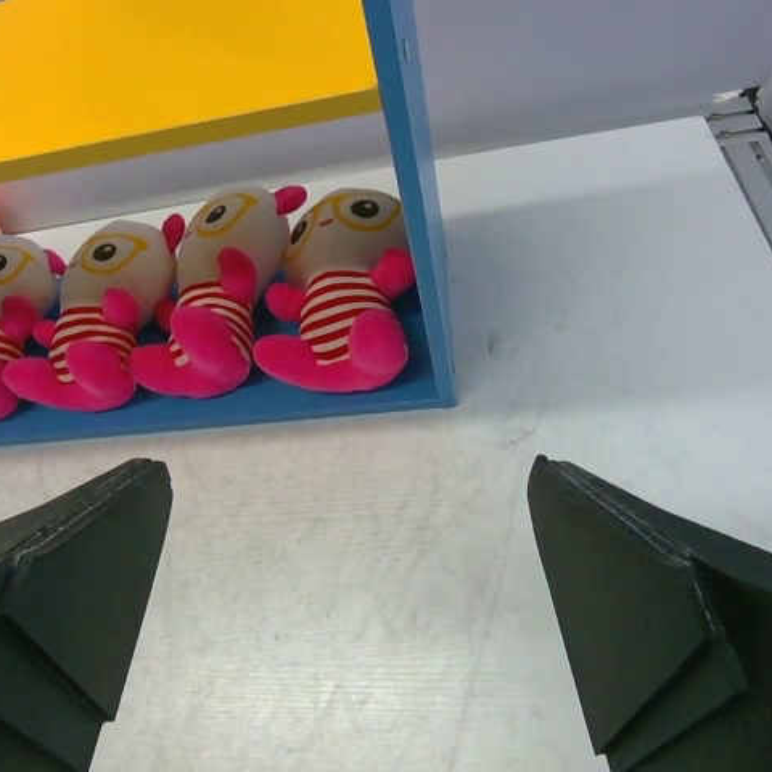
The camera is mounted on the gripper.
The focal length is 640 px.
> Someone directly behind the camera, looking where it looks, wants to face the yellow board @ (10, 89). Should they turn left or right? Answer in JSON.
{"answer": "left"}
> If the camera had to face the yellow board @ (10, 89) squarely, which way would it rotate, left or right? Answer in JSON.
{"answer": "left"}
